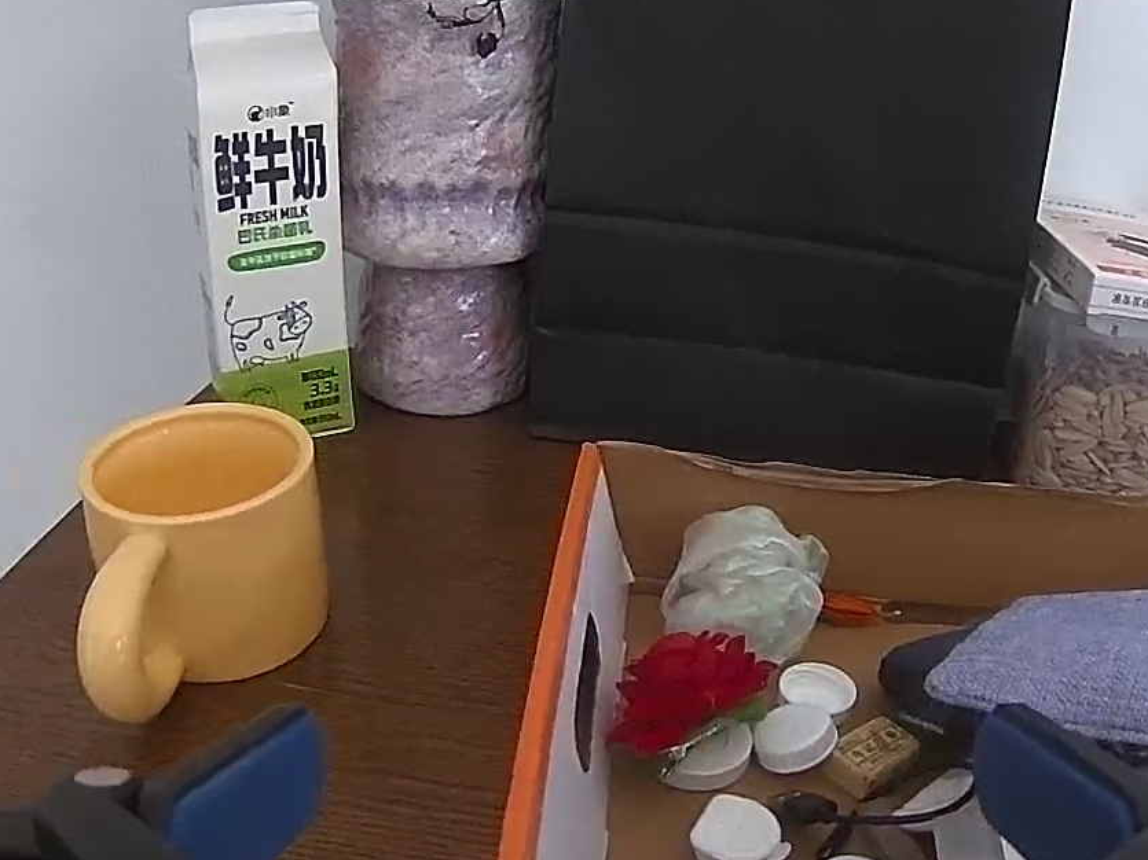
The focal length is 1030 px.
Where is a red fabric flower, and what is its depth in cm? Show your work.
Pixel: (683, 682)
Edge pixels: (614, 727), (745, 644)
Apparent size = √((745 - 614)² + (727 - 644)²) = 155 px
True size ≈ 5.2 cm
Distance from the camera = focal length · true size / apparent size = 1030 · 5.2 / 155 = 34.6 cm
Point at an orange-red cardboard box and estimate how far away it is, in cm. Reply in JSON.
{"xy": [982, 551], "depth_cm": 42.8}
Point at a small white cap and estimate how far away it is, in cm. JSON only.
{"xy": [798, 737], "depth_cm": 35.3}
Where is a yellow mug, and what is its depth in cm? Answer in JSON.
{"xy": [179, 539], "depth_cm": 33.1}
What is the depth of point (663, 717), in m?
0.324
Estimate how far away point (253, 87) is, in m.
0.451
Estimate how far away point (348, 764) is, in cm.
33.9
